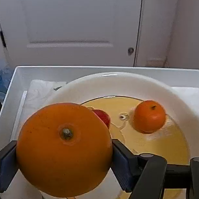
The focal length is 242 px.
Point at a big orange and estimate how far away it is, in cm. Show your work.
Location: (65, 148)
Edges: (17, 145), (111, 155)
Size in pixels = sqrt((111 - 17)**2 + (155 - 145)**2) = 95 px
Actual size ~ 5.1 cm
Distance from the camera = focal length * actual size / size in pixels = 242 * 5.1 / 95 = 13.0 cm
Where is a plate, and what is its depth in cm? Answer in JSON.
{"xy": [170, 110], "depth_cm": 28.1}
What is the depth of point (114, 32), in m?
1.249
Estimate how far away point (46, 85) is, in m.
0.329
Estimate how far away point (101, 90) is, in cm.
30.9
